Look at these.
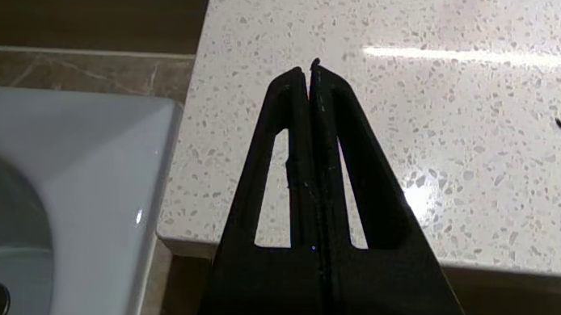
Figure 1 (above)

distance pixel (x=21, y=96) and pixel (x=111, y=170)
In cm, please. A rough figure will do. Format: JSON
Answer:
{"answer_cm": 15}
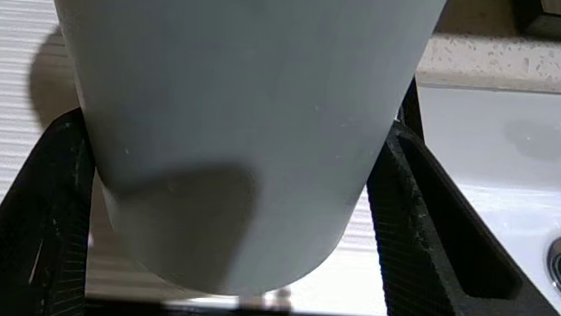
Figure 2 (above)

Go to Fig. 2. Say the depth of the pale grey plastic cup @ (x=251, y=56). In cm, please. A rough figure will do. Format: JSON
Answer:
{"answer_cm": 8}
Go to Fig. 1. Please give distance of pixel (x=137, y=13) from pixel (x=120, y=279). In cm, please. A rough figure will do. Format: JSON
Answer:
{"answer_cm": 29}
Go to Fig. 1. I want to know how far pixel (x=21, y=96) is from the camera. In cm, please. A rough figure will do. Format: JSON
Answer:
{"answer_cm": 60}
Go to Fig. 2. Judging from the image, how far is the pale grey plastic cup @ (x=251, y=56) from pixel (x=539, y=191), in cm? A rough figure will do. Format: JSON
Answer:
{"answer_cm": 47}
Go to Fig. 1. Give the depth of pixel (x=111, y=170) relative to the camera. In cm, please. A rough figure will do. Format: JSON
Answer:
{"answer_cm": 55}
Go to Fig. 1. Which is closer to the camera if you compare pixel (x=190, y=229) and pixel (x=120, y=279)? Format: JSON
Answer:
{"answer": "pixel (x=190, y=229)"}
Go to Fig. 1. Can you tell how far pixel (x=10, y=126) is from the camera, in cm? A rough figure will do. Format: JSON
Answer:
{"answer_cm": 58}
